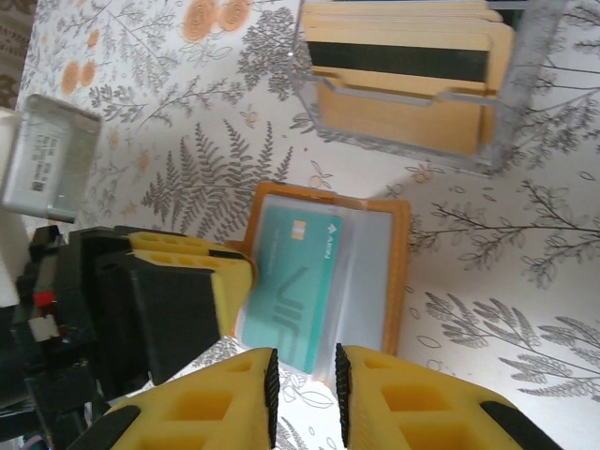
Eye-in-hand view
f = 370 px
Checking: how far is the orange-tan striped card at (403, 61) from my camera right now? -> 156 mm.
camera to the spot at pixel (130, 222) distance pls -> 324 mm.
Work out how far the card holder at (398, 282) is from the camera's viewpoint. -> 184 mm.
